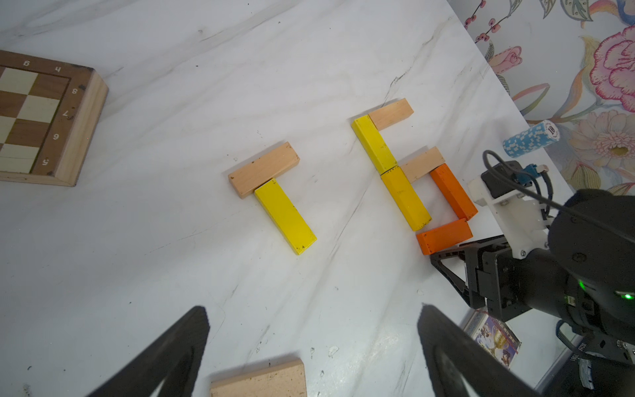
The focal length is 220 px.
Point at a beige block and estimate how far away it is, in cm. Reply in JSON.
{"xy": [258, 380], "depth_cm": 21.3}
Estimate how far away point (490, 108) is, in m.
0.471
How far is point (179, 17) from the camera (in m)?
0.329
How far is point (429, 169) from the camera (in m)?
0.354
